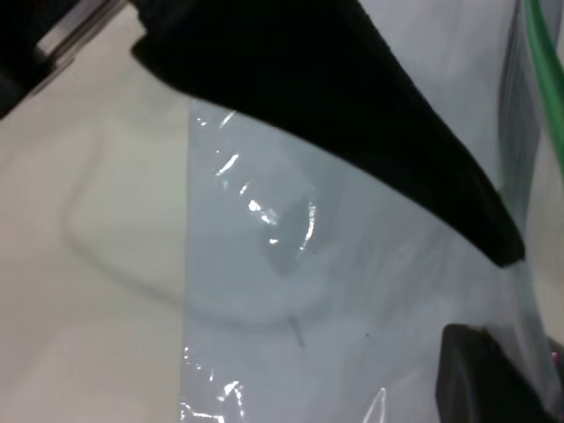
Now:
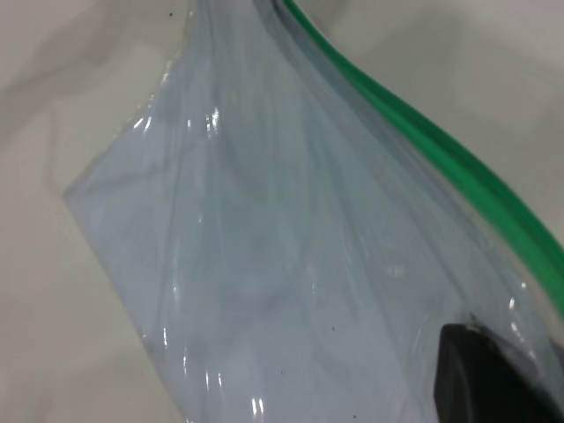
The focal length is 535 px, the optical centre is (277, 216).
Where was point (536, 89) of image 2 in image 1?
out of view
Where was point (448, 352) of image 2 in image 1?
on the gripper
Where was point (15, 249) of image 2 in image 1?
[34, 159]
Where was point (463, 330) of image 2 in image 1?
on the gripper
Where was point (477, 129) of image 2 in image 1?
out of view
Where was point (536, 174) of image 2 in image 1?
out of view
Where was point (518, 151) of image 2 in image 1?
out of view
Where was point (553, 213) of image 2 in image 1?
out of view
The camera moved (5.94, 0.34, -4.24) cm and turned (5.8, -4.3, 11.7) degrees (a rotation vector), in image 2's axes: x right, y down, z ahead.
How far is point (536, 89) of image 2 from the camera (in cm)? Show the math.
In image 1: out of view, so can't triangulate
Estimated depth: about 26.0 cm
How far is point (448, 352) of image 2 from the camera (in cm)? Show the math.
In image 1: it moves with the camera, so can't triangulate
Estimated depth: about 11.3 cm
